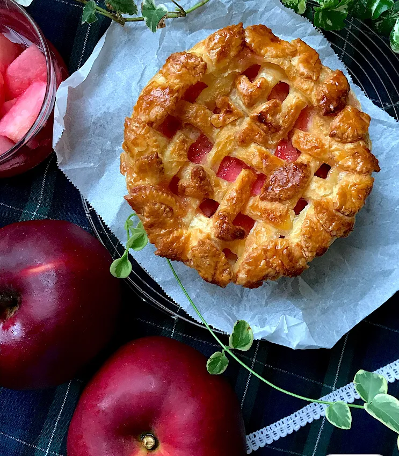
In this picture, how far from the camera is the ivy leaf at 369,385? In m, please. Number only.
0.461
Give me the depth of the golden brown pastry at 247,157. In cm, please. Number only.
47.8
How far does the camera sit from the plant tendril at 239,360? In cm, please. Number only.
50.0
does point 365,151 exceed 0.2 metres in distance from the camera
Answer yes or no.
yes
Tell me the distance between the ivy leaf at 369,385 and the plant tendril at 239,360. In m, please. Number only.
0.084
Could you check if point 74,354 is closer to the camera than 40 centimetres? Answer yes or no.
no
